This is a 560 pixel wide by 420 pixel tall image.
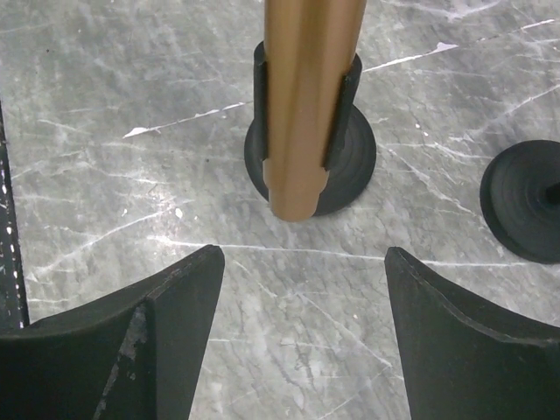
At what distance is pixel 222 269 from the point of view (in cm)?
15.6

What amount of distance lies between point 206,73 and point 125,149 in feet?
0.335

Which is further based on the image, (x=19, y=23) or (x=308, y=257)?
(x=19, y=23)

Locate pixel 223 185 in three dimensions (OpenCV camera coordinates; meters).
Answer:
(-0.048, -0.021, 0.338)

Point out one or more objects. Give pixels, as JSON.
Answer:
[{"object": "black clip", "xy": [346, 109]}]

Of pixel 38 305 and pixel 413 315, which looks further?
pixel 38 305

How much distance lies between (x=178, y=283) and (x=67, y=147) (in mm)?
308

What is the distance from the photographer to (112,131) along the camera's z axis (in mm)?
358

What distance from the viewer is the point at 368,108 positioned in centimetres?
34.6

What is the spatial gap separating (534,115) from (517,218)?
0.110 metres

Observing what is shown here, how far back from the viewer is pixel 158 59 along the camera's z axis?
37.3 cm

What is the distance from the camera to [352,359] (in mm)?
296

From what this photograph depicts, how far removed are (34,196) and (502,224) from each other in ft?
1.316

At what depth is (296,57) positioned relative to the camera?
12.9 cm

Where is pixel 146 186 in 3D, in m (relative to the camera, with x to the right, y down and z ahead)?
(-0.115, -0.020, 0.342)

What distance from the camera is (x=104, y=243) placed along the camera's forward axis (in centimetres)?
33.3

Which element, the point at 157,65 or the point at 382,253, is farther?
the point at 157,65

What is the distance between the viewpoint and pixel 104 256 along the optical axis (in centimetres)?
33.0
